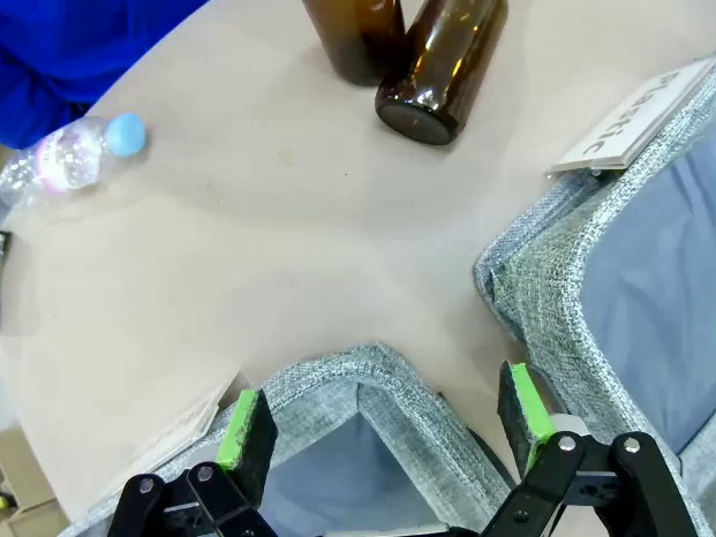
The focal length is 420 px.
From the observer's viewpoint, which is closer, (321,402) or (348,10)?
(348,10)

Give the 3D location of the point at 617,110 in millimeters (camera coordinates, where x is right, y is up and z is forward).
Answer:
(178, 110, 235)

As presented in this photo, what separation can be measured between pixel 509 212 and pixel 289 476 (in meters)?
0.217

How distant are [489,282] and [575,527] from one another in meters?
0.176

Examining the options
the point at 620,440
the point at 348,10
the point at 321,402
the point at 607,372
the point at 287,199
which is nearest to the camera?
the point at 620,440

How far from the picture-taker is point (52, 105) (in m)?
0.329

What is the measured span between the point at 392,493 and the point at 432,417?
0.099m

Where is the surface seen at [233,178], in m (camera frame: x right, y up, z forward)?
(-0.087, 0.063, 0.279)

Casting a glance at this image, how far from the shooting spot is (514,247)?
0.236m

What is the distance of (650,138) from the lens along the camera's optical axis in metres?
0.161

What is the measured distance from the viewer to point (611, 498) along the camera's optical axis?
3.06 inches

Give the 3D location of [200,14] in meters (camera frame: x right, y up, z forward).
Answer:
(-0.141, 0.228, 0.307)

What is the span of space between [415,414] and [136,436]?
0.230 meters

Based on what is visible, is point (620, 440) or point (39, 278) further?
point (39, 278)

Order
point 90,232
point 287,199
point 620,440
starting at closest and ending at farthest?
point 620,440 < point 287,199 < point 90,232

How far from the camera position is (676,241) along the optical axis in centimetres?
21.4

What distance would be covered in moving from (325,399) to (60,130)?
0.289 m

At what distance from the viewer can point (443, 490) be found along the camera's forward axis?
8.89 inches

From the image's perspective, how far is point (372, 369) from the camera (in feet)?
0.577

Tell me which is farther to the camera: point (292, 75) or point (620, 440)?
point (292, 75)

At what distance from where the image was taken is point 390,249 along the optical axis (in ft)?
0.834

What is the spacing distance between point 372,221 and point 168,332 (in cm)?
16.3

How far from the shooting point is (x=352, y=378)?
0.177 metres
